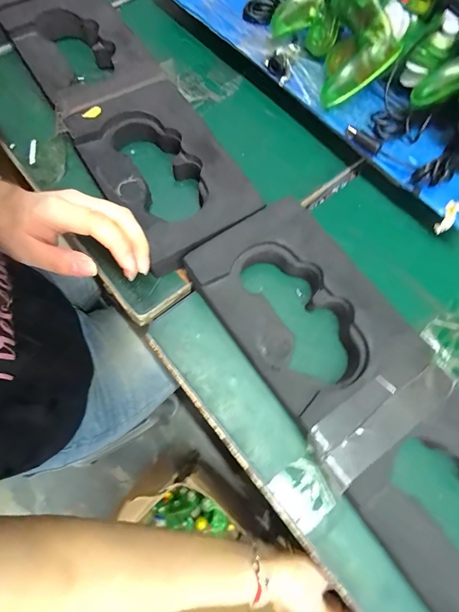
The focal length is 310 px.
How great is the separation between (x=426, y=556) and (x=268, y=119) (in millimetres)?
453

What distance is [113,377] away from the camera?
434 mm

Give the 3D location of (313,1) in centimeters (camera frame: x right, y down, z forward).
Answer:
(9.3, -34.0, 34.9)

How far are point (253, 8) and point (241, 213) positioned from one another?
286mm

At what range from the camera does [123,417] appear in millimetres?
454

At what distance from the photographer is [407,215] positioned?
345mm

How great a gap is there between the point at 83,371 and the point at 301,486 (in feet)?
1.010

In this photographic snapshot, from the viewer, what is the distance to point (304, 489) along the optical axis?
251 mm

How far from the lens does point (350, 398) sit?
0.809ft

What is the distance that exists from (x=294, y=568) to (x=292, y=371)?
23.7cm

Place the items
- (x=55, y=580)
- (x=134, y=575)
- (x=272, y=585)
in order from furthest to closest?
(x=272, y=585), (x=134, y=575), (x=55, y=580)

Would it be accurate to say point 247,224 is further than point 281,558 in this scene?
No

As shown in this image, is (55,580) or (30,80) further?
(30,80)

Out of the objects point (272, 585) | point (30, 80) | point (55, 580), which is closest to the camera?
point (55, 580)

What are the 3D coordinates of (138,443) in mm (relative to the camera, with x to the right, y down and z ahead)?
(-261, 394, 896)

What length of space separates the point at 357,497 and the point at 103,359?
13.80 inches

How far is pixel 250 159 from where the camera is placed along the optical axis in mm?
417

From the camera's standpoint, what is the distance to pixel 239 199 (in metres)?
0.304

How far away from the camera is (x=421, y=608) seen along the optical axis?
0.238m

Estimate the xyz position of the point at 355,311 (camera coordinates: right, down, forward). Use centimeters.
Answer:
(10.9, 0.5, 27.1)

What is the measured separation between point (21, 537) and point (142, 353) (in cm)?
23.7

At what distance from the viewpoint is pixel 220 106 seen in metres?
0.403

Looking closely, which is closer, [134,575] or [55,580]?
[55,580]
